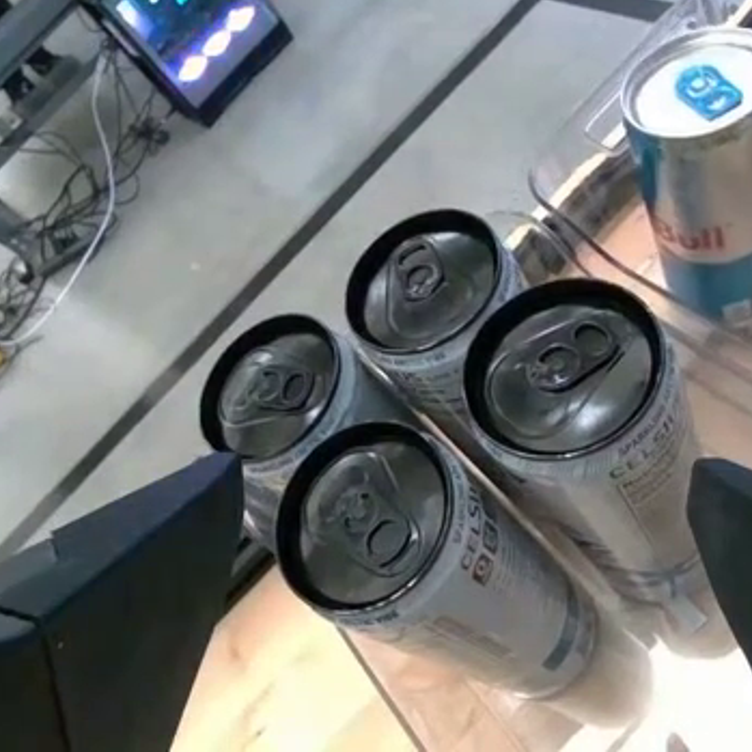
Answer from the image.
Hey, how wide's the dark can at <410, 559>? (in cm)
about 5.1 cm
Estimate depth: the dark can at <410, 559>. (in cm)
about 17.9 cm
